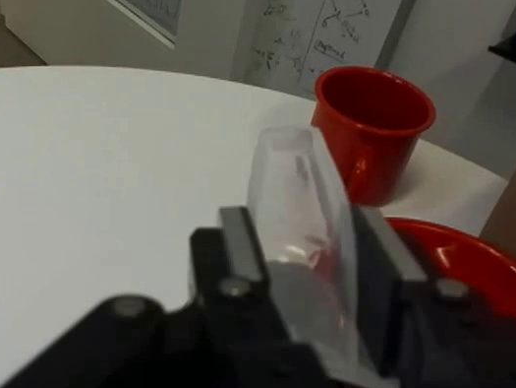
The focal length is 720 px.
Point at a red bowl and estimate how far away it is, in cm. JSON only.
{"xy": [466, 261], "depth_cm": 46.9}
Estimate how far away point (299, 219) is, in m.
0.173
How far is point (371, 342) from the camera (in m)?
0.156
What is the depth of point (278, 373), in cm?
9.8
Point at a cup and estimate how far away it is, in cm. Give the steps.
Location: (374, 146)
Edges: (316, 106), (408, 157)
Span in pixels = √((408 - 316)² + (157 - 106)²) = 105 px
Physical span ≈ 7.5 cm
Depth = focal length · physical span / span in pixels = 720 · 7.5 / 105 = 51.4 cm
